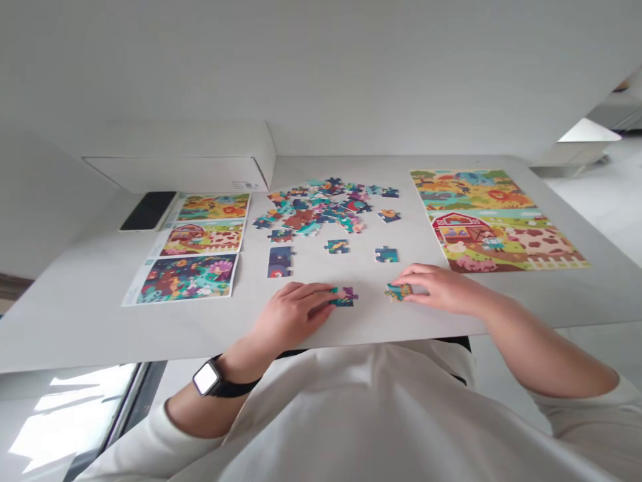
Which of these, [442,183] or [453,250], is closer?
[453,250]

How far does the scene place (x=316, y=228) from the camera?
0.507 metres

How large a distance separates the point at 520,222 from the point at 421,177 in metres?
0.317

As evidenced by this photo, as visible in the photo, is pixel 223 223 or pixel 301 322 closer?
pixel 301 322

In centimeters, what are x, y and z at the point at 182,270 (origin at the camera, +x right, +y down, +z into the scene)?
(-26.7, 8.0, 45.9)

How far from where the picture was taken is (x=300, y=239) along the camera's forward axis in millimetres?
490

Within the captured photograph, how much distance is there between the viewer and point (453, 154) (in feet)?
2.312

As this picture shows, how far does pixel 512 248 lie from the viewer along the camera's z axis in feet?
1.399

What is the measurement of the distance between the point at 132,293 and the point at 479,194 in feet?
2.849

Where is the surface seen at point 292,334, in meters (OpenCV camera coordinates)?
(-0.039, 0.178, 0.304)

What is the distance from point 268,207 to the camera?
56.4cm

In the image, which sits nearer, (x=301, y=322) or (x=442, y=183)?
(x=301, y=322)

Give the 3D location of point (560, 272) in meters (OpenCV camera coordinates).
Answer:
(0.522, 0.090, 0.382)

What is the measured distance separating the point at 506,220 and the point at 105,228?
0.962 metres

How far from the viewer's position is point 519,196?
539 millimetres

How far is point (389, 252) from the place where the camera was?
17.48 inches

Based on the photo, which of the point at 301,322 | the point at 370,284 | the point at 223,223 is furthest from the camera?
the point at 223,223

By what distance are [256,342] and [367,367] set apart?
0.188 meters

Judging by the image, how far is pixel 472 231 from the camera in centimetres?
46.5

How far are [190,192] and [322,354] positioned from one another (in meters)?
0.612

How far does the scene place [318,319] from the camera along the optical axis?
1.116 feet

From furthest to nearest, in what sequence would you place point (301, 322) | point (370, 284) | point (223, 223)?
point (223, 223), point (370, 284), point (301, 322)

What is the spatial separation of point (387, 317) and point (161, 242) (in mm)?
522
